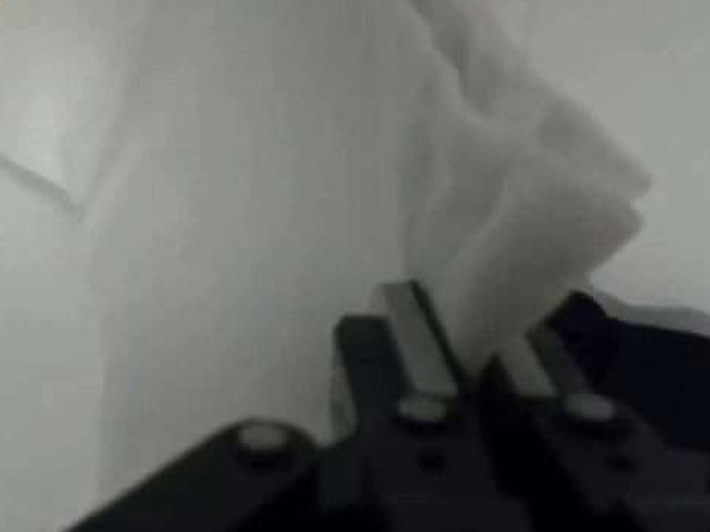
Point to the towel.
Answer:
(239,83)

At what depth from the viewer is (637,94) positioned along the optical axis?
44.4 cm

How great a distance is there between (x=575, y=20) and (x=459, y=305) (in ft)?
0.93

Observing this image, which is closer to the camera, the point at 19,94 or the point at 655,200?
the point at 19,94

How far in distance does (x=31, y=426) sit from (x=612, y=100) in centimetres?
27.0

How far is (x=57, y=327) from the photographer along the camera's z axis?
0.44 m

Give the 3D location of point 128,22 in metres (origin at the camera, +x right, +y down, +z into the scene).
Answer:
(-0.074, -0.079, 0.357)

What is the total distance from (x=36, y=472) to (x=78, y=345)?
72mm

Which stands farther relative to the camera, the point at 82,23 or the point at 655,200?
the point at 655,200

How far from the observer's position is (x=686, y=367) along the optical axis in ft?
1.61

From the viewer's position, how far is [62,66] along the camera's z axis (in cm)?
37.1

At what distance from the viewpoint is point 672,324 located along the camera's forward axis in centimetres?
51.2

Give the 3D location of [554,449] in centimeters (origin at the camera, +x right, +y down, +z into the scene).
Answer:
(2.2, 2.1, 13.0)

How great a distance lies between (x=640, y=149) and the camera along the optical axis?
1.504 ft

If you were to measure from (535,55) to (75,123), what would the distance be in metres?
0.17

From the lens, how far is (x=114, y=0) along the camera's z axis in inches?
14.02

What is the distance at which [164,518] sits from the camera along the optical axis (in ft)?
0.35
